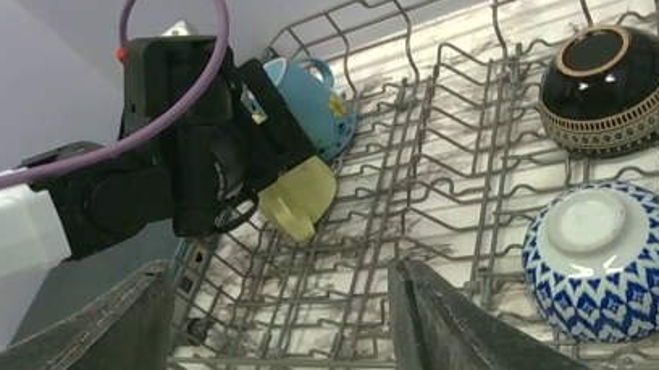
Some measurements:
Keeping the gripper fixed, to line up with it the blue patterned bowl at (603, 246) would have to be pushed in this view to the left.
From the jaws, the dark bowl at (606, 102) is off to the right as seen in the photo.
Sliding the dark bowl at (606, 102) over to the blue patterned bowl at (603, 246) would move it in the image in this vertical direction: down.
